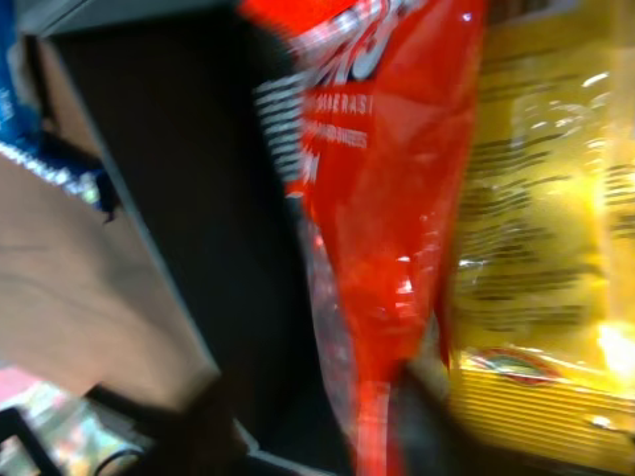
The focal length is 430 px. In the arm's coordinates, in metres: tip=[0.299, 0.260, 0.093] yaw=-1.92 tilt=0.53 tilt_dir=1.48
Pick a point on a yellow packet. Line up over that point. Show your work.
Yellow packet: pixel (594, 283)
Going straight down, the gripper lands at: (402, 256)
Offset right in the picture ≈ 0.052 m
Offset up in the picture ≈ 0.010 m (as if seen from straight overhead; perspective puts the point's pixel below the landing spot)
Picture right, in the arm's axes = (cos(yaw), sin(yaw)) = (cos(-1.92), sin(-1.92)) = (-0.342, -0.940)
Picture up, in the arm's axes = (-sin(yaw), cos(yaw)) = (0.940, -0.342)
Move = offset right · picture right + offset up · picture up = 0.052 · (-0.342, -0.940) + 0.010 · (0.940, -0.342) = (-0.008, -0.052) m
Goal = tip + move = (0.299, 0.260) + (-0.008, -0.052) = (0.291, 0.208) m
Length of the move = √((-0.008)² + (-0.052)²) = 0.053 m
Lined up already (within 0.02 m)? 0.053 ≥ 0.02, so no
